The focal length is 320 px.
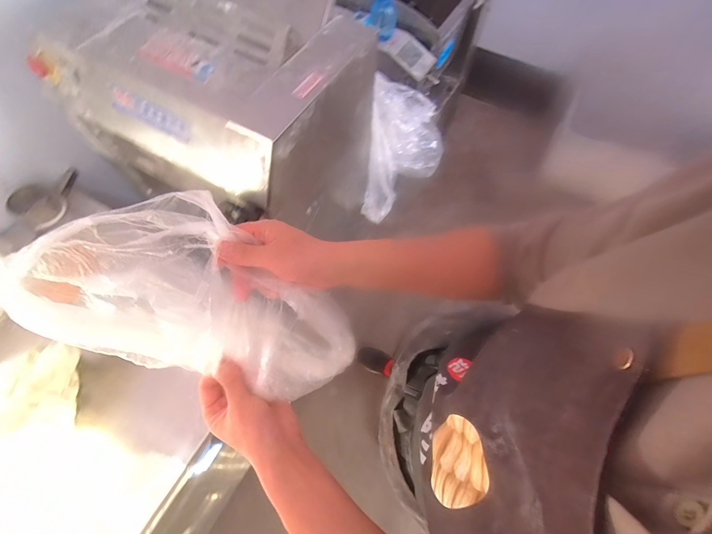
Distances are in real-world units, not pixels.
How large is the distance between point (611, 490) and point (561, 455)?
2.9cm

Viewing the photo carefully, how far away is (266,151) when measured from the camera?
509mm

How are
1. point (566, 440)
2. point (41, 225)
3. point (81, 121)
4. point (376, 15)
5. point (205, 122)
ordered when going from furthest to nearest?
1. point (376, 15)
2. point (41, 225)
3. point (81, 121)
4. point (205, 122)
5. point (566, 440)

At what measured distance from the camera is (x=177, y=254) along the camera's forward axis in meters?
0.327

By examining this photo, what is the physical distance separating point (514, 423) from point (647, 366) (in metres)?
0.105

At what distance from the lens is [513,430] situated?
25.4 cm

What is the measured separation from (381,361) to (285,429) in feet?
3.542

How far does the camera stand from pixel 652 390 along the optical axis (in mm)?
182

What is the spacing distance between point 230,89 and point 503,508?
2.220 ft

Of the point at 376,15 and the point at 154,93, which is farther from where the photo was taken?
the point at 376,15

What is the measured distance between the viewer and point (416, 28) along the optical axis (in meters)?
1.217

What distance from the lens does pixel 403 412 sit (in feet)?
1.587

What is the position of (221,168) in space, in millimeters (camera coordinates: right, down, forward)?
(-238, -174, 573)

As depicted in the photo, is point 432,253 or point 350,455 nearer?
point 432,253

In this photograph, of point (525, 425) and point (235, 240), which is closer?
point (525, 425)

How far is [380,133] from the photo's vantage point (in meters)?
0.868

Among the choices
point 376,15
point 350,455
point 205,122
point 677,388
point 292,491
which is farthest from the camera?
point 350,455

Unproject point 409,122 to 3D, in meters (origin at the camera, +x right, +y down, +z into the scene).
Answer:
(0.148, -0.399, 0.893)

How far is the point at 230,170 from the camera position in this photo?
1.855 feet

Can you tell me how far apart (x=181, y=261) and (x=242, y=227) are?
0.073m

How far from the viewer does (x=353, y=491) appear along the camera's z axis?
1.304 m

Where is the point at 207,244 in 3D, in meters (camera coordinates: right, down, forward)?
(-0.158, -0.024, 0.344)

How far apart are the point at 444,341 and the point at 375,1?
1205 mm
